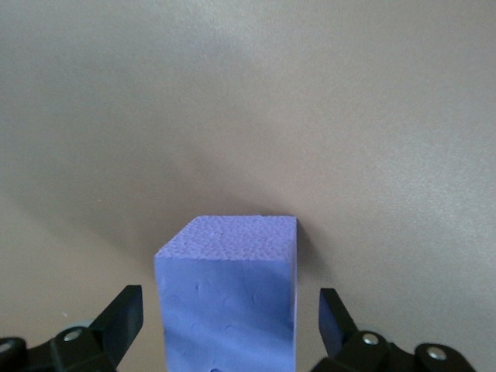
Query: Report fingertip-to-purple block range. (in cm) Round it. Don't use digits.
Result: Six centimetres
